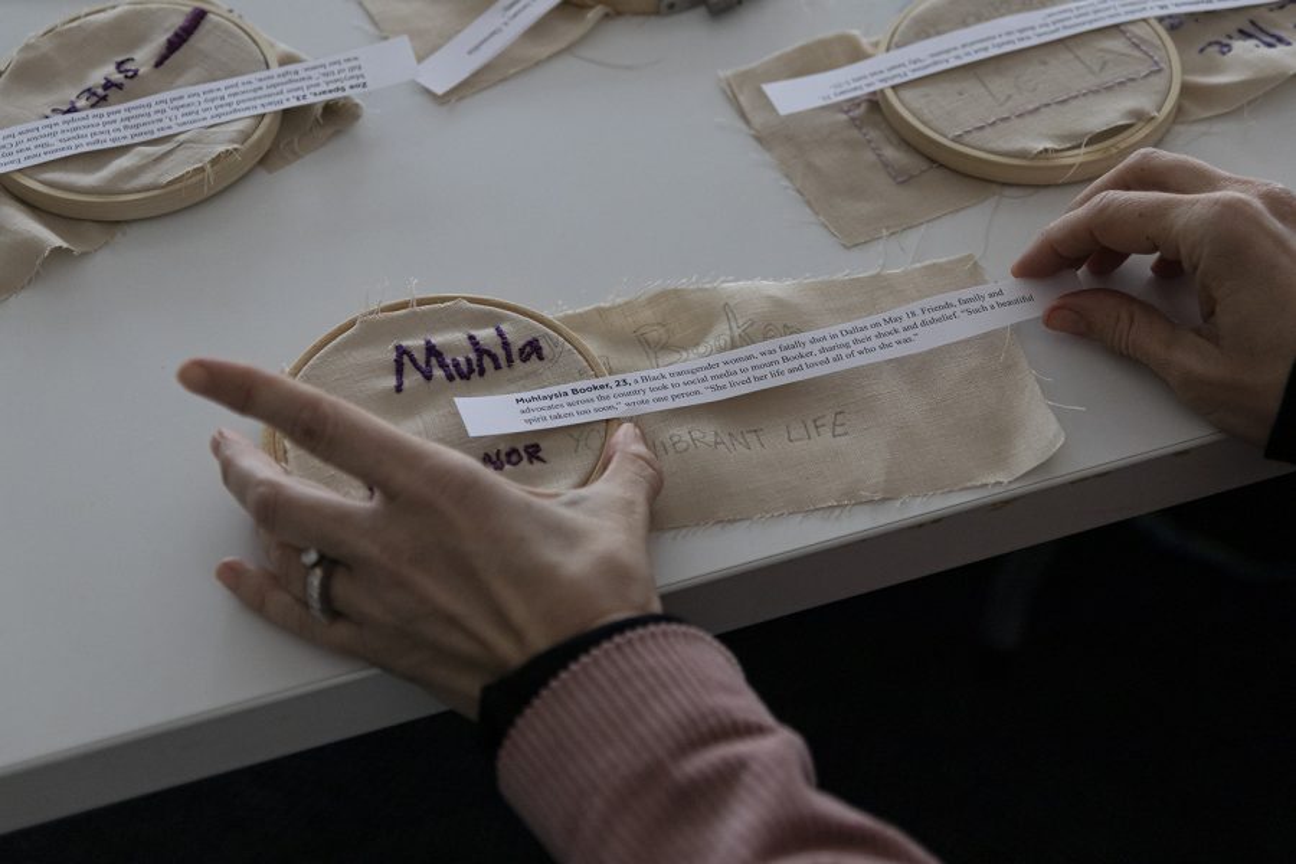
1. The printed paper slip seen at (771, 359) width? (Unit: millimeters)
Somewhere near 14 mm.
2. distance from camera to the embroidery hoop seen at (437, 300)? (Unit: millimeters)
Estimated at 626 mm.
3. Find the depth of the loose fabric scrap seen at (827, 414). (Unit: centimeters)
Maybe 61.4 cm.
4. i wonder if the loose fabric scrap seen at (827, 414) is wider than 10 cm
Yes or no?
no
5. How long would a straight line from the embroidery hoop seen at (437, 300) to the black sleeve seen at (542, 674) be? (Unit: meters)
About 0.153 m apart.
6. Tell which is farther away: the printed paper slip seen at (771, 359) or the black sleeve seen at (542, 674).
The printed paper slip sits farther back.
